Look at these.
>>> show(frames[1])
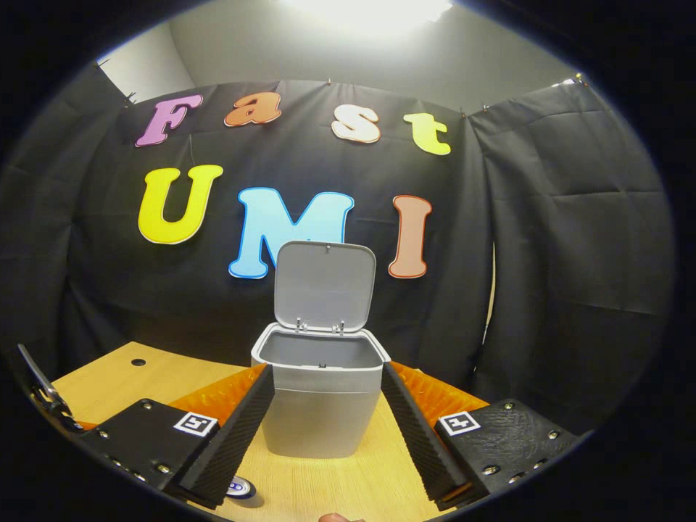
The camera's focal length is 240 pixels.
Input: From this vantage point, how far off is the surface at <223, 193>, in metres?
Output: I'd say 0.597 m.
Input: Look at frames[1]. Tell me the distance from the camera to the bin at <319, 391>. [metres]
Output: Its depth is about 0.257 m.
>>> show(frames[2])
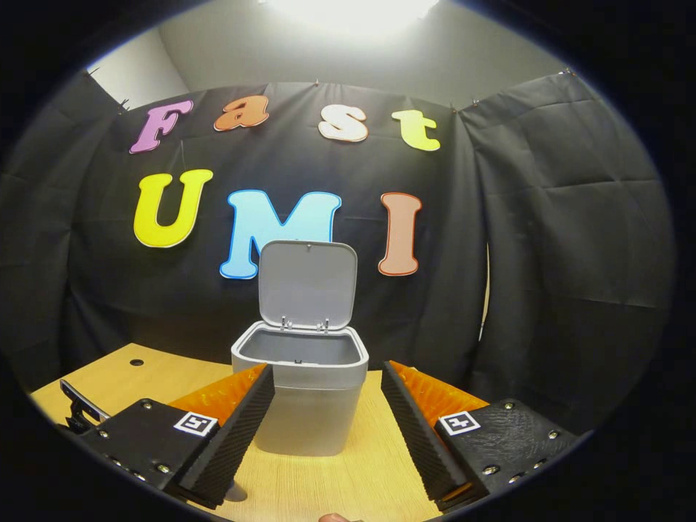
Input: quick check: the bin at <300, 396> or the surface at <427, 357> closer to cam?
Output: It's the bin at <300, 396>.
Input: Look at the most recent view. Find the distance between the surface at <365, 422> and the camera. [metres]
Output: The surface at <365, 422> sits about 0.413 m away.
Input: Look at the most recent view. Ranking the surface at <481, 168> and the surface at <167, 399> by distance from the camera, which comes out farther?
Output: The surface at <481, 168>, I'd say.
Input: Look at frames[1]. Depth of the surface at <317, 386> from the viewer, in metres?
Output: Looks like 0.256 m.
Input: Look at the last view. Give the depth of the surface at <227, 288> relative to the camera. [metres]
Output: Maybe 0.608 m.
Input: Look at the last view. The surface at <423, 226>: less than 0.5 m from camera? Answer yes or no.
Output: no
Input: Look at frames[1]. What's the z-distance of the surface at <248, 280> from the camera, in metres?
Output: About 0.608 m.
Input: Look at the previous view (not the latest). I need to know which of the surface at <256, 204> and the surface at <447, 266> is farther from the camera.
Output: The surface at <447, 266> is the farther one.
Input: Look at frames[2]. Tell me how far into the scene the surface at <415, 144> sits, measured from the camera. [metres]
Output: It's about 0.755 m away.
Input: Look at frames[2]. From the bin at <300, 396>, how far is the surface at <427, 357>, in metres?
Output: ~0.655 m
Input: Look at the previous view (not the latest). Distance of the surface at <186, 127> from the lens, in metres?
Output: Its depth is about 0.570 m.
